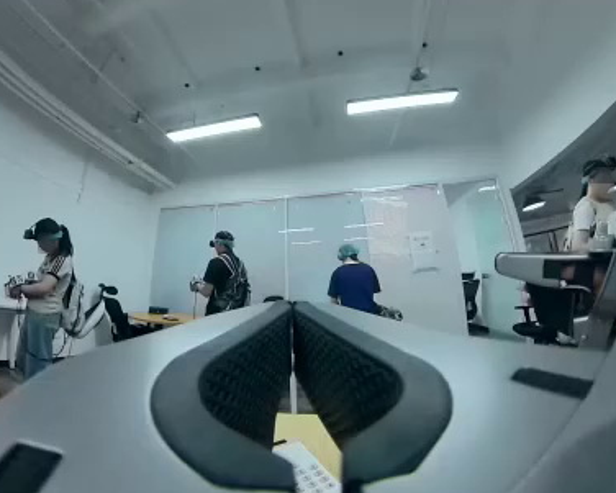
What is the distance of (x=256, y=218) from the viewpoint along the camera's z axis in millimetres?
3725

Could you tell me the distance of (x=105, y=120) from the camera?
2743mm

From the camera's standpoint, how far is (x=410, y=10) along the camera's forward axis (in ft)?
6.617

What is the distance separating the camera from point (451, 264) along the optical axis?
3194 mm

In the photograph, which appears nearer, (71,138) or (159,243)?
(71,138)

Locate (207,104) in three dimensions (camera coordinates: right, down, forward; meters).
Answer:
(-1.502, -2.060, 3.056)

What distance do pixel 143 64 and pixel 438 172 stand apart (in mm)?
4646

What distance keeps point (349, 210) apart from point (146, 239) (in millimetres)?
3469

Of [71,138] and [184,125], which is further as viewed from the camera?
[184,125]

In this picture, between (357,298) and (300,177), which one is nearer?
(357,298)

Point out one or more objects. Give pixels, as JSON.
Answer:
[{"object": "telephone", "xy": [313, 483]}]

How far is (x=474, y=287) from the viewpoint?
13.877 ft

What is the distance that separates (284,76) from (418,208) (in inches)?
105.42

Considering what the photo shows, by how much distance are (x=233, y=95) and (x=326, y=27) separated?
1.600 m

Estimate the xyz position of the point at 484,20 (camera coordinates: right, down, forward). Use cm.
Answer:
(245.4, -279.4, 201.4)

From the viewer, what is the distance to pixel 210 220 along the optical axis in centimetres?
384.4

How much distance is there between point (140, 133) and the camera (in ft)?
11.365

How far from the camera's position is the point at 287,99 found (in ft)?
10.672
